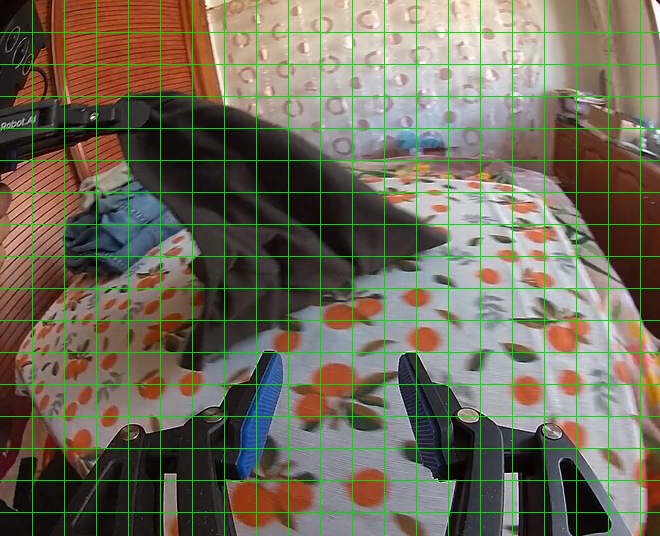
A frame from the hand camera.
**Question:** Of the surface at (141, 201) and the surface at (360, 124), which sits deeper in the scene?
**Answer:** The surface at (360, 124).

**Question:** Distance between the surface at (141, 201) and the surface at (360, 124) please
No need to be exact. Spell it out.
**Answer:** One hundred eighty-seven centimetres.

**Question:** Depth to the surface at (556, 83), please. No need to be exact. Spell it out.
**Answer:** One hundred twenty-eight centimetres.

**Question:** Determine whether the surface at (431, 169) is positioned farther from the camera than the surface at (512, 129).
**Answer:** No.

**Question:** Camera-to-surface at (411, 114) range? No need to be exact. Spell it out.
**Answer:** One hundred seventy-nine centimetres.

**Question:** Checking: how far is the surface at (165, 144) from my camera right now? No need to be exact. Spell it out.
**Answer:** Seventeen centimetres.

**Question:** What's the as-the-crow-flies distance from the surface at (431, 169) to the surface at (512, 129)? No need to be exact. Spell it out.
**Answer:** One hundred one centimetres.

